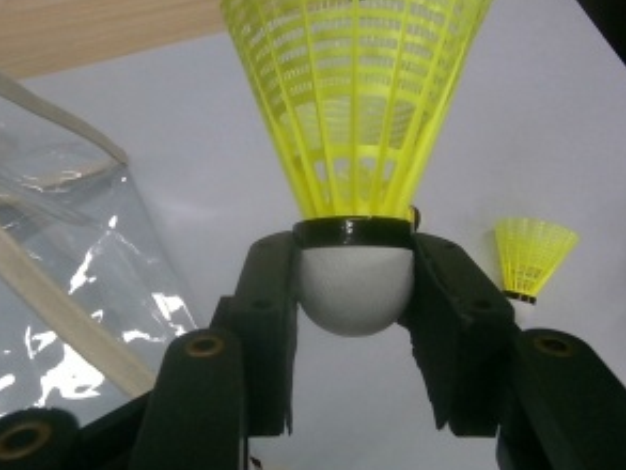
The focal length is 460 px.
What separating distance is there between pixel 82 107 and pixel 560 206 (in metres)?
0.43

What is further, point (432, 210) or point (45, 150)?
point (432, 210)

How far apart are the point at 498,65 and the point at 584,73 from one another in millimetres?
113

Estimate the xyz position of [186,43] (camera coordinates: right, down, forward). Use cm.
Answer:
(-10.7, -16.1, 39.0)

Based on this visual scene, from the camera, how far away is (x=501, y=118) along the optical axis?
46.2 cm

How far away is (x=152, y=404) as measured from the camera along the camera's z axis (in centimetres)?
5.7

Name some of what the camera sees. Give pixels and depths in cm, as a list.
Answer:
- yellow shuttlecock [357,124]: 9.0 cm

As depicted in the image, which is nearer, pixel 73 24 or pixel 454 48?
pixel 454 48

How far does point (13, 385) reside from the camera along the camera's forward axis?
0.894 ft

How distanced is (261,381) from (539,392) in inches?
1.63

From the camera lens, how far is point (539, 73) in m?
0.50

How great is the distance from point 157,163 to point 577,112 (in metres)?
0.43

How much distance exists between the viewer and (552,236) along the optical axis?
0.36 meters

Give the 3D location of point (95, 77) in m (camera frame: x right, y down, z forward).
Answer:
(-0.171, -0.123, 0.360)

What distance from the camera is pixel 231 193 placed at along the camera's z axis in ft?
1.17

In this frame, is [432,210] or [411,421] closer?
[411,421]

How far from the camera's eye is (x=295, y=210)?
0.36m

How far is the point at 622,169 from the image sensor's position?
48.3cm
